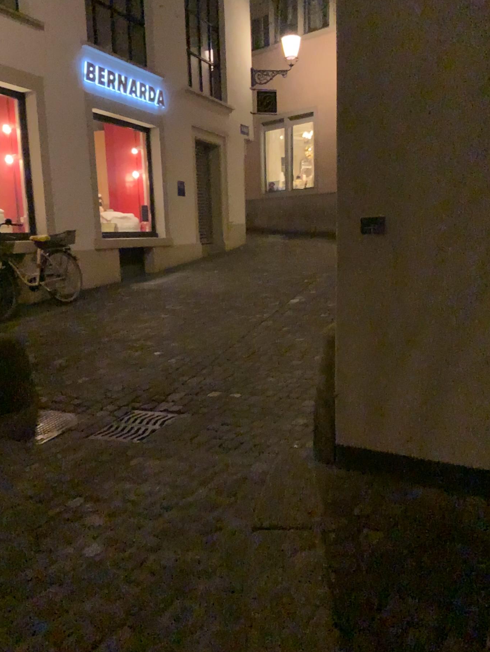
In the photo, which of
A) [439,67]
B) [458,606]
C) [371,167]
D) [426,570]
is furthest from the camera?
[371,167]

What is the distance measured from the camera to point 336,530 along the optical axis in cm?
227

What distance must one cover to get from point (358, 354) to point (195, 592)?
1.25m

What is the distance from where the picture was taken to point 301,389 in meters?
4.19

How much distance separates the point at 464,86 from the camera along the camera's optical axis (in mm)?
2270

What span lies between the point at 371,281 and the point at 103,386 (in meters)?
2.63

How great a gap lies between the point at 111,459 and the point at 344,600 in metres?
1.74

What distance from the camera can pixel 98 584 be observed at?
211 cm

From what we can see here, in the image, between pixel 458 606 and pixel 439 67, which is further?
pixel 439 67

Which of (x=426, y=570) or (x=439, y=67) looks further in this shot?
(x=439, y=67)

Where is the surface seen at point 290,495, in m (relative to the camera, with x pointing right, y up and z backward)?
(0.21, -0.76, -2.61)

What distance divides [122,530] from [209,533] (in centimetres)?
38

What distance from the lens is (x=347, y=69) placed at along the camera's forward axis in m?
2.48

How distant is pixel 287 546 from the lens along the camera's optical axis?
2208mm

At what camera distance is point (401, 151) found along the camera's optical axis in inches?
95.9

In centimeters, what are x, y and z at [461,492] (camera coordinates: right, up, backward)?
(93, -72, -249)

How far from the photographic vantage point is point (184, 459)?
10.3ft

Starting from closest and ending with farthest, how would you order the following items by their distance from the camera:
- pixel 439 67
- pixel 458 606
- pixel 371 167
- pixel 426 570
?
pixel 458 606 → pixel 426 570 → pixel 439 67 → pixel 371 167

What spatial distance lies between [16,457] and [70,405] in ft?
2.71

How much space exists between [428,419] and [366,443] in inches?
12.9

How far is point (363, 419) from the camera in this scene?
271cm

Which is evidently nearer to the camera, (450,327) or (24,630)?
(24,630)

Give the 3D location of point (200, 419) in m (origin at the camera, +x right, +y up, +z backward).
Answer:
(-0.29, -0.61, -3.76)
